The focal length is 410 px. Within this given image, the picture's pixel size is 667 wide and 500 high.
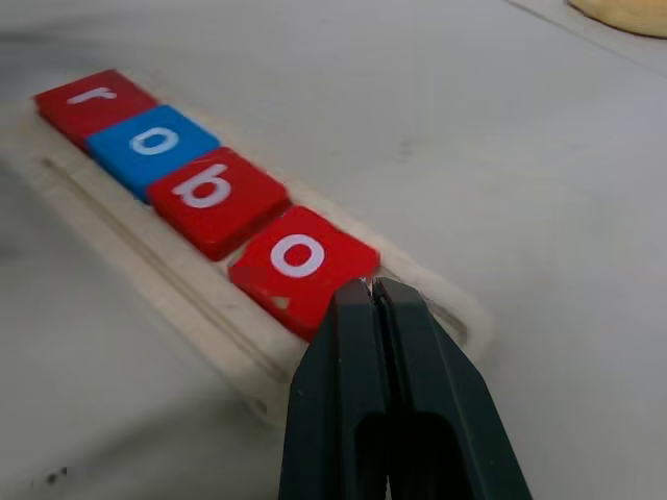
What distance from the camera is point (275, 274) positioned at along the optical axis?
10.3 centimetres

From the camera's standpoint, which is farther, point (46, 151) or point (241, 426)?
point (46, 151)

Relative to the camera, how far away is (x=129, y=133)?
13.1 centimetres

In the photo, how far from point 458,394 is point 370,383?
13mm

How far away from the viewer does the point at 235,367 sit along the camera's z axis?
9.6 cm

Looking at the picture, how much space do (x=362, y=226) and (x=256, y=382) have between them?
0.187 ft

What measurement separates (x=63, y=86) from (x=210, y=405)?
12.4 cm

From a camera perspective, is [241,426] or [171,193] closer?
[241,426]

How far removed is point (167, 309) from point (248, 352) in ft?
0.08

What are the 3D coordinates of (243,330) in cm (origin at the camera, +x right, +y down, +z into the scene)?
(-2.1, 2.0, 10.0)

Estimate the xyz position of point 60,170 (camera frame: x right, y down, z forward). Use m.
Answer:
(-0.084, -0.025, 0.129)

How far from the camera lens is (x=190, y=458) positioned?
0.288ft

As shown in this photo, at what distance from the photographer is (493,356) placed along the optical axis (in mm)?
105

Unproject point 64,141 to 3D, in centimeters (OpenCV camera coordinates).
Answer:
(-8.8, -3.6, 13.6)

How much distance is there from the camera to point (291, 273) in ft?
0.34

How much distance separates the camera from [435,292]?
113 mm

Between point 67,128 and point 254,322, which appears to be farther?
point 67,128

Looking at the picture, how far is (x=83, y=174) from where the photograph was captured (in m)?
0.13

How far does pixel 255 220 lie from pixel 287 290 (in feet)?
0.08

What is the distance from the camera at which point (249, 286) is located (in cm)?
10.2

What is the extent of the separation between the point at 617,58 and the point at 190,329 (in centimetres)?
25.6
